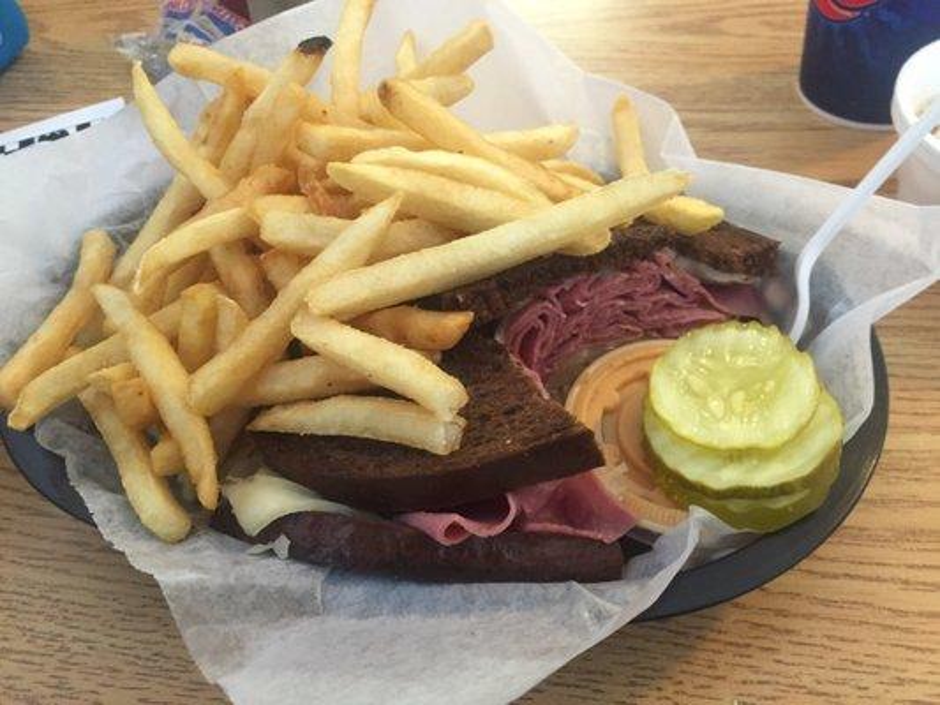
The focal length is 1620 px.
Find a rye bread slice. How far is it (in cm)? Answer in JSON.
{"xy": [427, 552], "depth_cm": 43.2}
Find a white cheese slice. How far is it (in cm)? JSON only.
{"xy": [274, 501], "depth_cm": 44.1}
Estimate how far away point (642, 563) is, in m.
0.438
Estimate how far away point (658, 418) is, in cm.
44.4
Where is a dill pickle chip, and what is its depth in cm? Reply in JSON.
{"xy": [734, 386], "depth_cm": 44.7}
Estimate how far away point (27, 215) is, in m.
0.534
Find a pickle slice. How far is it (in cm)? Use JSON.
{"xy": [748, 462], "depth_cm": 43.3}
